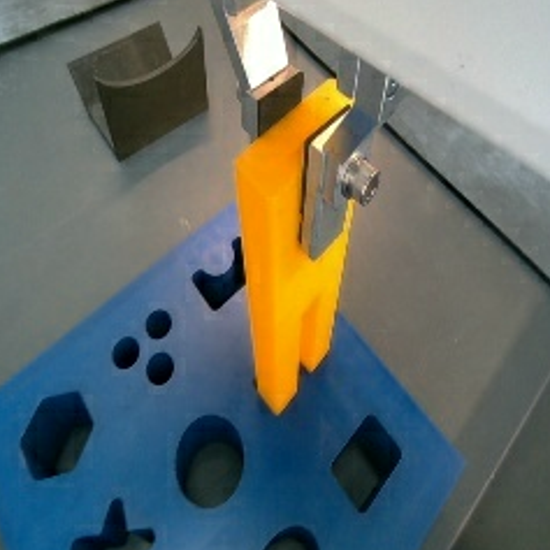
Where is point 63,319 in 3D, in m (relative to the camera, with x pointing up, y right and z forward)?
(-0.029, -0.185, 0.314)

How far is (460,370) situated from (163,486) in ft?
0.83

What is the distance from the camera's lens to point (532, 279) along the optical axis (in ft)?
1.19

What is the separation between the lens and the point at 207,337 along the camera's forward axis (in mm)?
260

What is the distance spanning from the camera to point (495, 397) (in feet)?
1.00

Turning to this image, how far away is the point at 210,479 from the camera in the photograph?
26.3 cm

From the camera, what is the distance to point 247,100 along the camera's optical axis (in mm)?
122

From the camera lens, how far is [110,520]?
0.21 m

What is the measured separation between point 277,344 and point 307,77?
1.258 ft

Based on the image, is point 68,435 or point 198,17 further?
point 198,17

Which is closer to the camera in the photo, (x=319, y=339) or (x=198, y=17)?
(x=319, y=339)

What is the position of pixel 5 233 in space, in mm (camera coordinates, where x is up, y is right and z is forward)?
(31, -263, 350)

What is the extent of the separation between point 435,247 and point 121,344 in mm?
303

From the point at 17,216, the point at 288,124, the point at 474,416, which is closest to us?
the point at 288,124

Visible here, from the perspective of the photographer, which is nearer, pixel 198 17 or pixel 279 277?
pixel 279 277

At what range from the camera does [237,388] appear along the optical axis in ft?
0.80

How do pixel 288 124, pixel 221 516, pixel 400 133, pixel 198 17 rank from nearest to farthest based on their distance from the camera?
1. pixel 288 124
2. pixel 221 516
3. pixel 400 133
4. pixel 198 17

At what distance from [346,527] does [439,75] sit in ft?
0.66

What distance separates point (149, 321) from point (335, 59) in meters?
0.37

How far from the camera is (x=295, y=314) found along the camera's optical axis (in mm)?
173

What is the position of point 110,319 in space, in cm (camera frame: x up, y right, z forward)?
(-2.4, -11.9, 26.1)

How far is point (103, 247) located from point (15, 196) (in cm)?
11.3

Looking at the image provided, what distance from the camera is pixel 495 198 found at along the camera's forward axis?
38.4 centimetres
